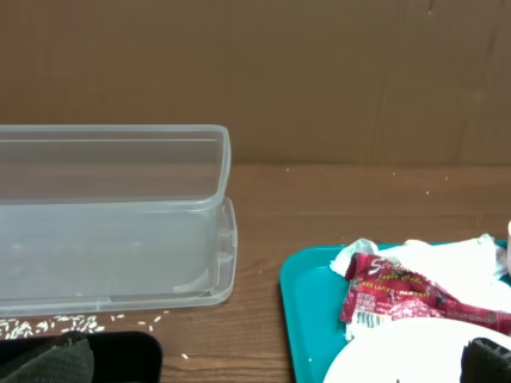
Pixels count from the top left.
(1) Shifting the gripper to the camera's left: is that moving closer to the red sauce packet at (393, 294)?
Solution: no
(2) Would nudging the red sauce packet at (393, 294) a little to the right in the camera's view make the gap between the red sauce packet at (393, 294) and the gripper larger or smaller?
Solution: larger
